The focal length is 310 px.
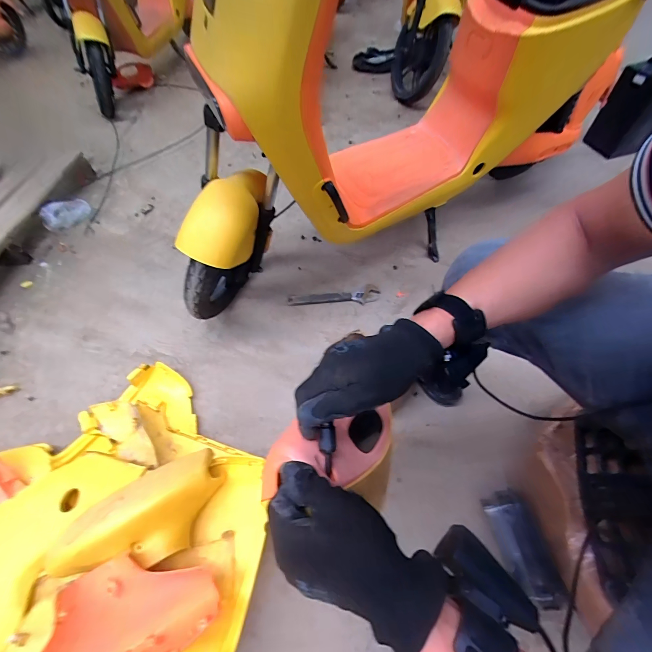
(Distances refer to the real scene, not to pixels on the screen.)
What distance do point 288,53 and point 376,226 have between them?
466 millimetres

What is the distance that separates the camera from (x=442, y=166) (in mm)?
877

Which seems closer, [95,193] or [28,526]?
[28,526]

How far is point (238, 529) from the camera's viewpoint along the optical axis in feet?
2.014

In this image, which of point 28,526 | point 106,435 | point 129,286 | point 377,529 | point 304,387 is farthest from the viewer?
point 129,286

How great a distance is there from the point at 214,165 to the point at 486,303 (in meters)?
0.701

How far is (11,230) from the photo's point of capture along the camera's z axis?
1156 mm

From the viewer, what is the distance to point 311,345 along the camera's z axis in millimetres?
933

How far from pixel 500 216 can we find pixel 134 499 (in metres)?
1.386

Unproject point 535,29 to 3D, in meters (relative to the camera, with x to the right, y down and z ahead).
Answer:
(0.391, -0.553, 0.578)

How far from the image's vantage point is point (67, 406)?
891 millimetres

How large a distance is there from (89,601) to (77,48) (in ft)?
8.398

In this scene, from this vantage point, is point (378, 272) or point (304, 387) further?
point (378, 272)

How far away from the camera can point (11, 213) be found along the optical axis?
123.0 centimetres

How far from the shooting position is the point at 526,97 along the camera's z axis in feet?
2.321

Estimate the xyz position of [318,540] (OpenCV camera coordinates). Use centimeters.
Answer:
(-0.5, 15.4, 22.3)

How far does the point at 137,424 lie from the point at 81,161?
4.432ft

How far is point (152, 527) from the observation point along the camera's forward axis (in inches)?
21.38

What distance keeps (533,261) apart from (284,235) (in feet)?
3.583

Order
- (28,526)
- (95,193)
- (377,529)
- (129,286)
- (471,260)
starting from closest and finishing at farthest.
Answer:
(377,529)
(471,260)
(28,526)
(129,286)
(95,193)

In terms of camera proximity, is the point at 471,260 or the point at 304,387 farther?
the point at 471,260

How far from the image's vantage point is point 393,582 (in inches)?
8.32

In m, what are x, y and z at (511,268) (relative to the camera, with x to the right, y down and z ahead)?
(0.182, -0.056, 0.304)
